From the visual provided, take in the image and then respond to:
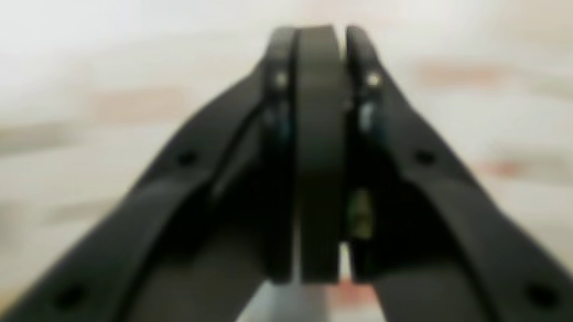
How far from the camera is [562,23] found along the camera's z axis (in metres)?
0.135

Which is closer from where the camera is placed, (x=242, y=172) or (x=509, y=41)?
(x=242, y=172)

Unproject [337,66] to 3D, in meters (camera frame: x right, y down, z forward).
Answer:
(0.009, -0.016, 0.102)

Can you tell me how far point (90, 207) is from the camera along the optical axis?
132 mm

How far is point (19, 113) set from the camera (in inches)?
5.12

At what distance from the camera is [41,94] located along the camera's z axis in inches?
5.12

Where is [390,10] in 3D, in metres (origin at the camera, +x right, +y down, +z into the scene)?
(0.024, -0.034, 0.133)

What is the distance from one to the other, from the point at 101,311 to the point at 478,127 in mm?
98

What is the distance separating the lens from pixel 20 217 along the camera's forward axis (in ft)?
0.432

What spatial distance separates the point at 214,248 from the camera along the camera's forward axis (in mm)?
88

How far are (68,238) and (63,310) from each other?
71 mm

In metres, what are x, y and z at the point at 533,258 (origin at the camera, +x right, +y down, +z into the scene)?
(0.029, 0.011, 0.070)

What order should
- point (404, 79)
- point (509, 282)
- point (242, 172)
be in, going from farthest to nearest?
point (404, 79) → point (242, 172) → point (509, 282)

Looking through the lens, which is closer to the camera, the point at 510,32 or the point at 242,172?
the point at 242,172

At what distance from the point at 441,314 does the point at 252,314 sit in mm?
65

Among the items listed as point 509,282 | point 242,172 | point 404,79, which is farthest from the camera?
point 404,79

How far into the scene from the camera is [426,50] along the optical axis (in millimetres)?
134

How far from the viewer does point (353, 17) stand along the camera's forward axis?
13.2 cm

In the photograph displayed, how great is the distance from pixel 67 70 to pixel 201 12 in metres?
0.031

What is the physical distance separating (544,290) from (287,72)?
55 mm

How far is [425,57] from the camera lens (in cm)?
13.4

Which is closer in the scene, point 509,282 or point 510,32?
point 509,282

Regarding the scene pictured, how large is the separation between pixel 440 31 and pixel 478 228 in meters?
0.072
